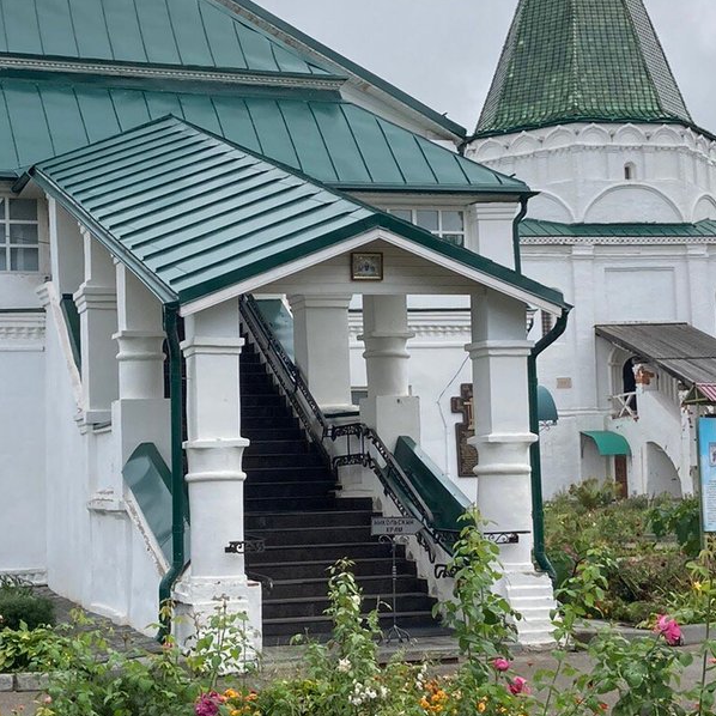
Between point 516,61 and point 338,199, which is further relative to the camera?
point 516,61

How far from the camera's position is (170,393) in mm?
13778

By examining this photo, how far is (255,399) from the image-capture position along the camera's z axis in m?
17.4

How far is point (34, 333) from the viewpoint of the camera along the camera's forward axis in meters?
18.5

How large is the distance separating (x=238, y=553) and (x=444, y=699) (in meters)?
5.49

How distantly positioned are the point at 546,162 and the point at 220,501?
30812 millimetres

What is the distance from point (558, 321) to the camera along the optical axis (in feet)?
47.1

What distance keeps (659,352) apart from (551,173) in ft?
20.8

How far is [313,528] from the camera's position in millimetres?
14678

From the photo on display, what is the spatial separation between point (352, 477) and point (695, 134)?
29.4 m

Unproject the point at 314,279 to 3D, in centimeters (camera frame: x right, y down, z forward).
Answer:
(-39, -69, 1282)

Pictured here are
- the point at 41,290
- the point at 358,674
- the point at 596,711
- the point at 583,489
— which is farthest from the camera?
the point at 583,489

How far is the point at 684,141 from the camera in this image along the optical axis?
41707 millimetres

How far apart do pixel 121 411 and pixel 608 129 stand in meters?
29.3

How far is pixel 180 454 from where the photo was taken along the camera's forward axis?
12239 millimetres

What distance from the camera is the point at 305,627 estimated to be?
43.2ft

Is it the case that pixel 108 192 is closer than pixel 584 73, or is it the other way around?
pixel 108 192

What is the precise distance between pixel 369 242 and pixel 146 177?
12.1 feet

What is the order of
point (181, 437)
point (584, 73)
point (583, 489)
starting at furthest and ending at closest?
point (584, 73), point (583, 489), point (181, 437)

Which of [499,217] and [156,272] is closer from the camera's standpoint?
[156,272]

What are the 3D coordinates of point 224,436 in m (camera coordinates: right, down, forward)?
(-1.12, 0.66, 12.14)

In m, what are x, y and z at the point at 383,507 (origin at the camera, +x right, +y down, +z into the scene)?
(0.26, 1.54, 15.01)

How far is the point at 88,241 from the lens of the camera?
50.5 ft
